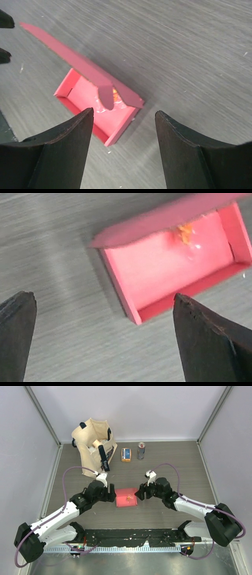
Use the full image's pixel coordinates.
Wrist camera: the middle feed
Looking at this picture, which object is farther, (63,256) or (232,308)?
(232,308)

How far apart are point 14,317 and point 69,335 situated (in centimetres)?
14.4

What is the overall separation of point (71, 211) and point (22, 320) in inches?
5.62

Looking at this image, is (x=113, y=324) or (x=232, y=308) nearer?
(x=113, y=324)

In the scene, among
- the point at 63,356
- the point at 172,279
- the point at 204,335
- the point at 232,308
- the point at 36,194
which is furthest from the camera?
the point at 232,308

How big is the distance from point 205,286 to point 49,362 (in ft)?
0.501

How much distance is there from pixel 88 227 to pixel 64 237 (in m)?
0.023

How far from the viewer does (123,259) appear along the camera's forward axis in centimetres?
26.1

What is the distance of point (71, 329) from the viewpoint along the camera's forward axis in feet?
0.834

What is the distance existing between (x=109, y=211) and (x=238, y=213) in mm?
117

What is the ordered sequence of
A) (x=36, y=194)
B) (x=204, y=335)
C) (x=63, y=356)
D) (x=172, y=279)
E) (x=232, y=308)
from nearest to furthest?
(x=204, y=335) → (x=36, y=194) → (x=63, y=356) → (x=172, y=279) → (x=232, y=308)

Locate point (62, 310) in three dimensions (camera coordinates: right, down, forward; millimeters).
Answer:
(-54, 20, 250)

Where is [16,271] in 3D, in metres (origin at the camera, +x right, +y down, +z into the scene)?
(-0.090, -0.013, 0.236)

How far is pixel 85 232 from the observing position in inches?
9.83

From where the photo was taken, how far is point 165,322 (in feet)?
0.920

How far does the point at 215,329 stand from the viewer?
9.8cm

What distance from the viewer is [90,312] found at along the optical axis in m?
0.258

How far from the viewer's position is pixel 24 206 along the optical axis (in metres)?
0.233

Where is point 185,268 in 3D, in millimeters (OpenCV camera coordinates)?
(55, -19, 279)

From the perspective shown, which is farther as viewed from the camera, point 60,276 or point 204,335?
point 60,276

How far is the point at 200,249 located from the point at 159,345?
0.323 ft

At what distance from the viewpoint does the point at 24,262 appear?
237mm

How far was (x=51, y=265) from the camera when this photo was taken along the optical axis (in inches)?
9.61
